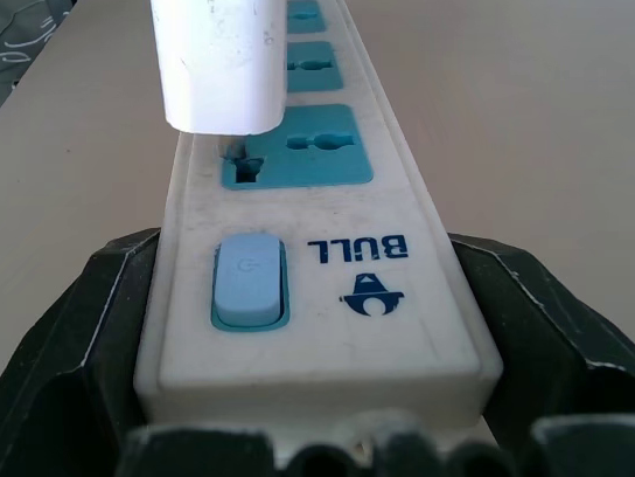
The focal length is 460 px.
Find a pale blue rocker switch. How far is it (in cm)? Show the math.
Position in the image: (246, 278)
Edge pixels: (215, 280), (280, 280)
Size in the image = 280 - 215 = 65 px
Actual size ≈ 1.1 cm
Distance = focal length · actual size / size in the image = 460 · 1.1 / 65 = 7.8 cm
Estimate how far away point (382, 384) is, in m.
0.07
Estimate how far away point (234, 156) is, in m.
0.11
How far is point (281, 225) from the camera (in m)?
0.09
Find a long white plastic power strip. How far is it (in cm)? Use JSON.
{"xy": [297, 270], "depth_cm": 8.1}
